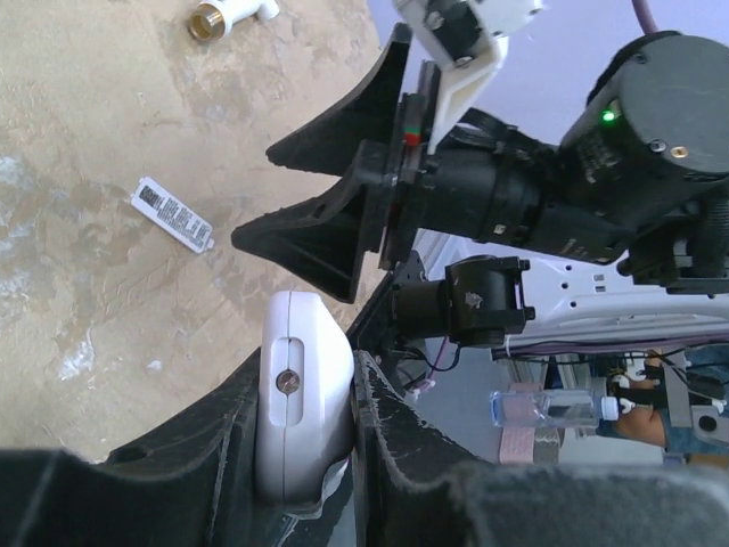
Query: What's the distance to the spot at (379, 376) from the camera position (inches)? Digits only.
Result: 4.7
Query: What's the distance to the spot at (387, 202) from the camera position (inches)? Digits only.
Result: 8.2
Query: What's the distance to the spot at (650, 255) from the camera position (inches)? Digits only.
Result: 10.3
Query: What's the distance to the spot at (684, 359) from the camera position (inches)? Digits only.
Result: 30.8
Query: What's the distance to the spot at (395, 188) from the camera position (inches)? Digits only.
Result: 8.8
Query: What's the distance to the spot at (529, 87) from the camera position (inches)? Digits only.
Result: 26.2
